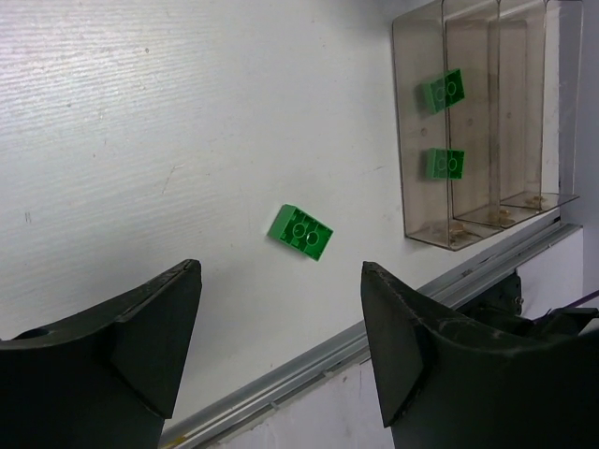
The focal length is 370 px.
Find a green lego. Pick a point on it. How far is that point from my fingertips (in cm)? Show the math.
Where the fingertips would meet: pixel (279, 269), depth ≈ 14.9 cm
Green lego: pixel (294, 226), depth ≈ 31.3 cm
Ahead = object depth − fingertip depth = 31.3 − 14.9 = 16.4 cm
Right of the fingertips ≈ 0.7 cm
Down from the fingertips ≈ -1.8 cm
Straight-line distance = √(ahead² + right² + down²) = √(16.4² + 0.7² + (-1.8)²) = 16.5 cm
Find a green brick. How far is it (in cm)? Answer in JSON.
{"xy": [444, 93], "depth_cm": 36.3}
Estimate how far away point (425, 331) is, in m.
0.077
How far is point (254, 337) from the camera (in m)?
0.337
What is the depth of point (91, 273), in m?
0.261
